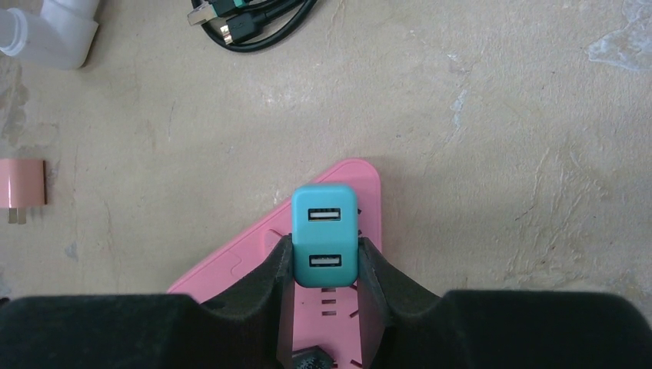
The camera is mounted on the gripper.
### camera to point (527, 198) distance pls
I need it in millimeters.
177 millimeters

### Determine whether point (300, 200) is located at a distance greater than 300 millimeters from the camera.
no

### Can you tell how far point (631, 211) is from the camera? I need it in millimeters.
163 millimeters

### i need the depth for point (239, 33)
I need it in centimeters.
21.7 centimeters

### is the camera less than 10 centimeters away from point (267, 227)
no

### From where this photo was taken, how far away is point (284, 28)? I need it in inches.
8.4 inches

